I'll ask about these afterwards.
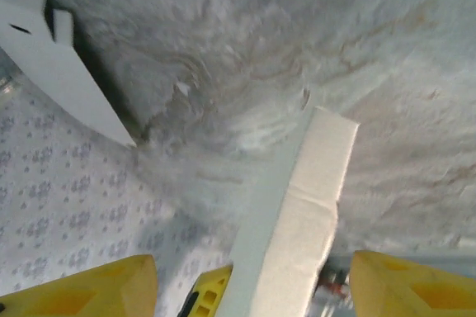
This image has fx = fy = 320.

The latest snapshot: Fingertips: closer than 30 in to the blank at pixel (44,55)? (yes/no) yes
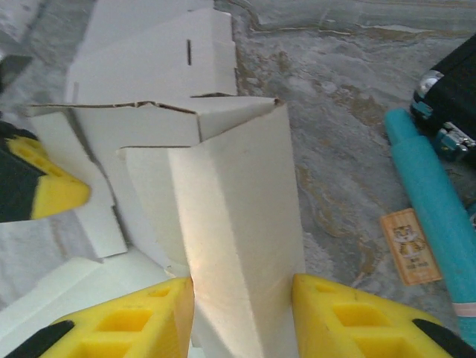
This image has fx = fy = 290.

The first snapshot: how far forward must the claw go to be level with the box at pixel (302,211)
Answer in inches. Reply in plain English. The axial distance from the jaws to the box at pixel (302,211) is 2.4 in.
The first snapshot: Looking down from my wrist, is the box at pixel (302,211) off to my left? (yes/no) no
